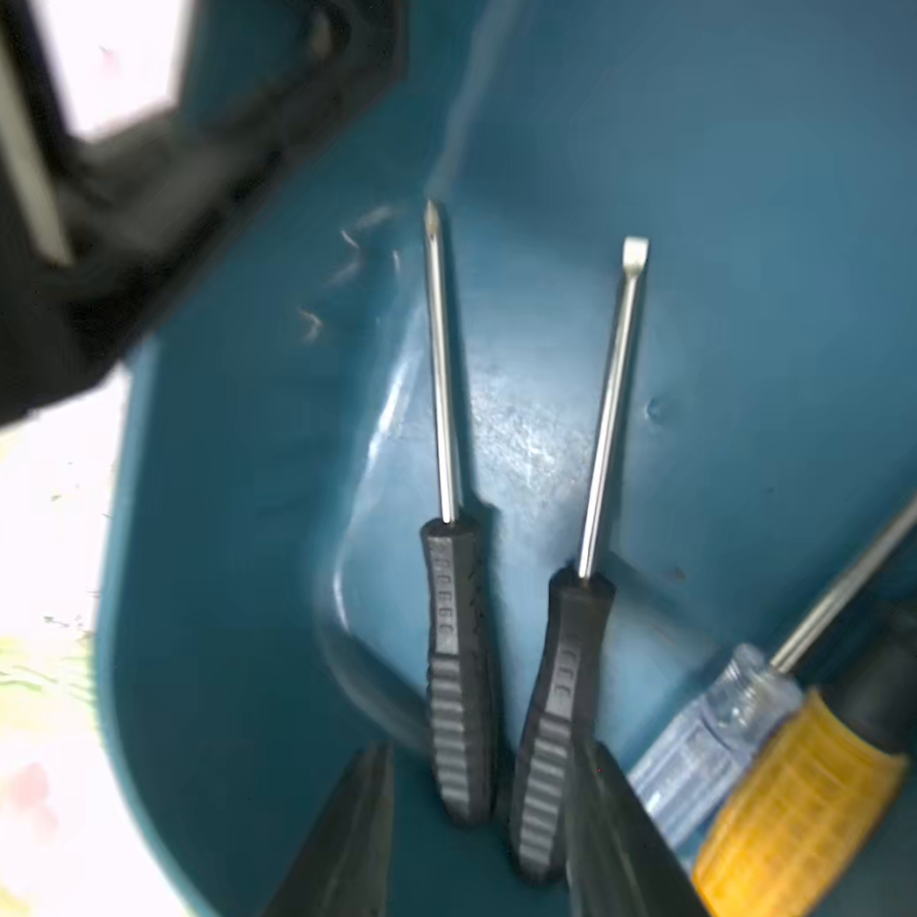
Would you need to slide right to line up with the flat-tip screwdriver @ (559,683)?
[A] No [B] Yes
B

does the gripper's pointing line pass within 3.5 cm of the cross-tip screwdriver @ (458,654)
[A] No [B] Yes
B

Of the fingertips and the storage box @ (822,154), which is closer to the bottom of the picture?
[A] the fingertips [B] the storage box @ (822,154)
A

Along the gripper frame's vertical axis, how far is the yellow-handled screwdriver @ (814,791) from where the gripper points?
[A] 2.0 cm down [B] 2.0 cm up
A

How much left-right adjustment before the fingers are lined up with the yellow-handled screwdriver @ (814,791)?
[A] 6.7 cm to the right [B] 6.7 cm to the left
A

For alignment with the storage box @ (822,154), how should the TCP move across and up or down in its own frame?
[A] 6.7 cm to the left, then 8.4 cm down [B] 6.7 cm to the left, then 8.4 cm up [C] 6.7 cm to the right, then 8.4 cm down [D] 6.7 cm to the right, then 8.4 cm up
D

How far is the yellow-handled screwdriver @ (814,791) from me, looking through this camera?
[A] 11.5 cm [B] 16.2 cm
A

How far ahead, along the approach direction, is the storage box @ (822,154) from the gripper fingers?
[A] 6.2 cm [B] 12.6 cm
A

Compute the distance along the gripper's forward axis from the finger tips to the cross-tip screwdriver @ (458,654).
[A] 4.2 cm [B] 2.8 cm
A

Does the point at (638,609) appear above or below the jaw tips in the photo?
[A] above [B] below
A

